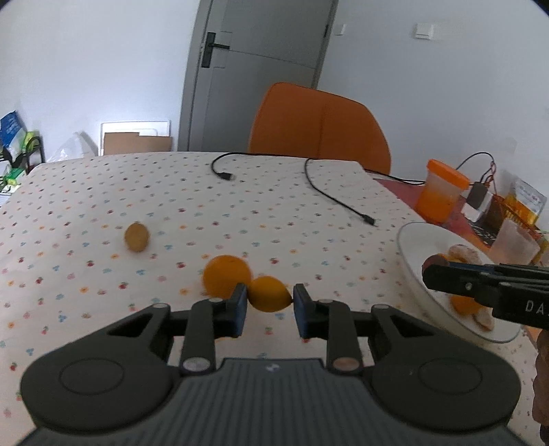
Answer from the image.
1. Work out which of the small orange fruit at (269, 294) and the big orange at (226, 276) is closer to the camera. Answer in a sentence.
It looks like the small orange fruit is nearer.
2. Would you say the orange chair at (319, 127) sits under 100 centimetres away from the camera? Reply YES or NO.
YES
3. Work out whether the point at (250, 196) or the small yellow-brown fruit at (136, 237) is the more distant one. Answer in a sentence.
My answer is the point at (250, 196).
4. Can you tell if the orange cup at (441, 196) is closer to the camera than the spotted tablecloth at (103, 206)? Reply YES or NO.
NO
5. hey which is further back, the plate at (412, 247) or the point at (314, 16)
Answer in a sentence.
That's the point at (314, 16).
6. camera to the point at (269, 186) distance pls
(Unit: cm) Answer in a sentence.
Its depth is about 37.8 centimetres.
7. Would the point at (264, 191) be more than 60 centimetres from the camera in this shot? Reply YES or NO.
NO
